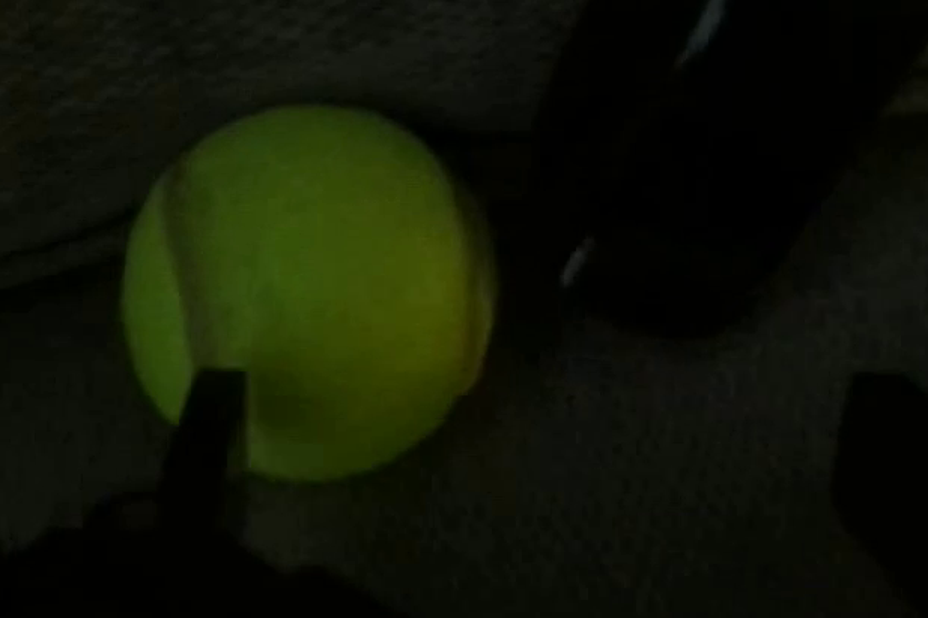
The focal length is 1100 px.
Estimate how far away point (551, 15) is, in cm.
17.7
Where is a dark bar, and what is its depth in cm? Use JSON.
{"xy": [805, 33], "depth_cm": 15.4}
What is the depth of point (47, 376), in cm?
21.2
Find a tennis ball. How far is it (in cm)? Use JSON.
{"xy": [325, 272], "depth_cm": 16.1}
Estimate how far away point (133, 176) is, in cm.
19.6
